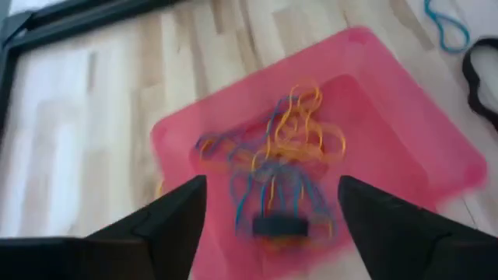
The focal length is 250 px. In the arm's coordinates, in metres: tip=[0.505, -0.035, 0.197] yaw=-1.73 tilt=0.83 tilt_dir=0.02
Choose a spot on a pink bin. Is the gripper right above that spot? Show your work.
Pink bin: at (410, 155)
Spot straight below the gripper: (292, 231)
Gap right in the image ≈ 0.131 m
Gap up in the image ≈ 0.076 m
Image right, in the arm's axes = (cos(yaw), sin(yaw)) = (cos(-1.73), sin(-1.73)) = (-0.159, -0.987)
Image up, in the arm's axes = (-sin(yaw), cos(yaw)) = (0.987, -0.159)
Move = gap right × image right + gap up × image up = 0.131 × (-0.159, -0.987) + 0.076 × (0.987, -0.159) = (0.054, -0.141) m
Goal = tip + move = (0.505, -0.035) + (0.054, -0.141) = (0.559, -0.176) m
Length of the move = √(0.054² + (-0.141)²) = 0.151 m
Lined up (within 0.02 m)? 0.151 ≥ 0.02, so no
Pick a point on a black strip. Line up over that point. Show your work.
Black strip: at (481, 111)
Spot straight below the gripper: (292, 231)
Gap right in the image ≈ 0.209 m
Gap up in the image ≈ 0.117 m
Image right, in the arm's axes = (cos(yaw), sin(yaw)) = (cos(-1.73), sin(-1.73)) = (-0.159, -0.987)
Image up, in the arm's axes = (-sin(yaw), cos(yaw)) = (0.987, -0.159)
Move = gap right × image right + gap up × image up = 0.209 × (-0.159, -0.987) + 0.117 × (0.987, -0.159) = (0.082, -0.225) m
Goal = tip + move = (0.505, -0.035) + (0.082, -0.225) = (0.587, -0.260) m
Length of the move = √(0.082² + (-0.225)²) = 0.239 m
Already lined up (within 0.02 m)? 0.239 ≥ 0.02, so no
